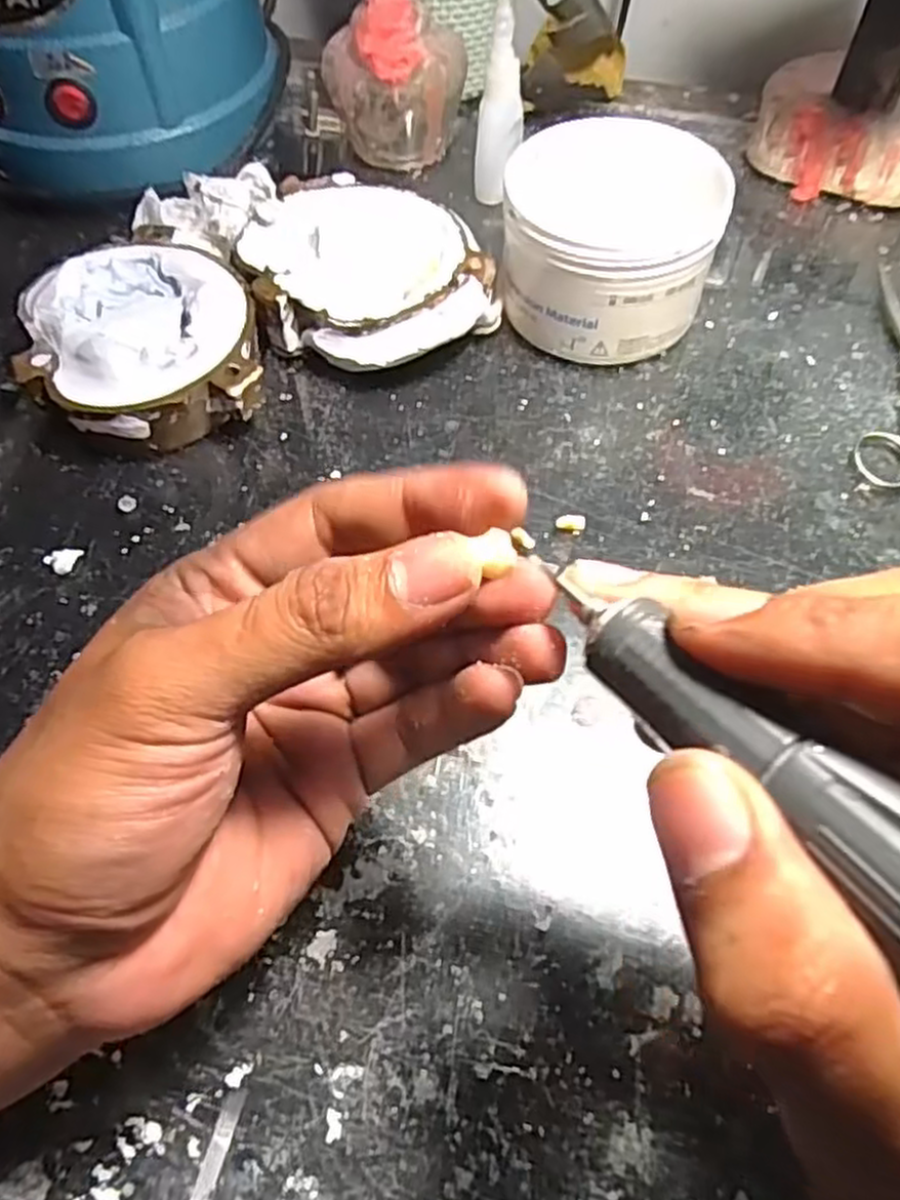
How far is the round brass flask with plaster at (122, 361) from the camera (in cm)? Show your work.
Endpoints: (11, 358), (261, 356)
Actual size ≈ 10.5 cm
Apparent size = √((261 - 11)² + (358 - 356)²) = 250 px
Focal length ≈ 790 px
Distance = focal length × actual size / apparent size = 790 × 10.5 / 250 = 33.2 cm
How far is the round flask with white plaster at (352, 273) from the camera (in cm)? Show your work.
Endpoints: (240, 268), (495, 268)
Actual size ≈ 11.6 cm
Apparent size = 495 - 240 = 255 px
Distance = focal length × actual size / apparent size = 790 × 11.6 / 255 = 35.9 cm
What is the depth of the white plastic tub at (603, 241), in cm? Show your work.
Endpoints: (617, 115), (617, 366)
Actual size ≈ 10.9 cm
Apparent size = 366 - 115 = 251 px
Distance = focal length × actual size / apparent size = 790 × 10.9 / 251 = 34.3 cm
